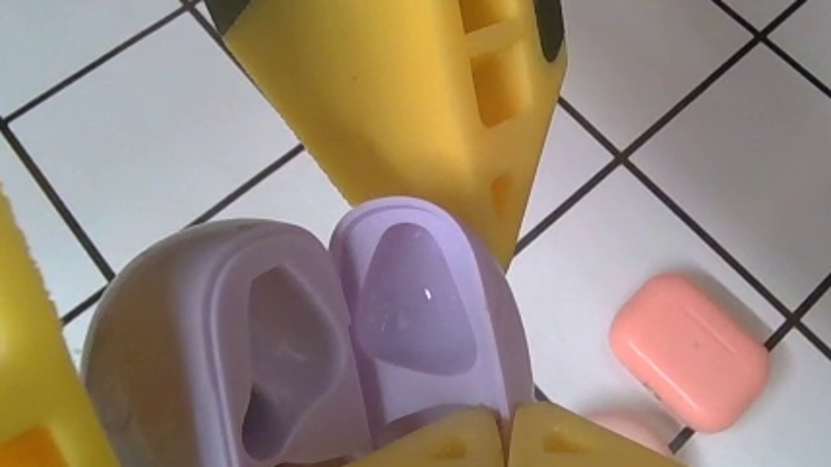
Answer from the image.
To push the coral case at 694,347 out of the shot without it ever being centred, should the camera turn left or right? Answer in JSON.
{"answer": "left"}
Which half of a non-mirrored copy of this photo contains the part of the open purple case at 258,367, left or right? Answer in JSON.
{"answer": "left"}
